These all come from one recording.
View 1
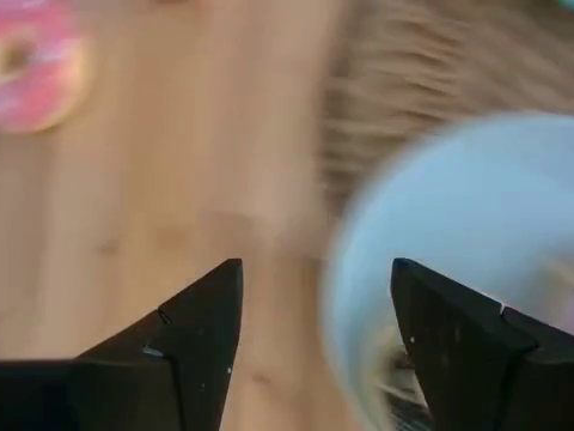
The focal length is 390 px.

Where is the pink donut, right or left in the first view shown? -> left
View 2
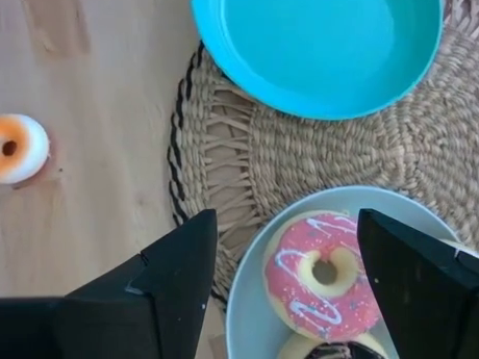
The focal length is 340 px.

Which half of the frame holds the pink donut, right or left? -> right
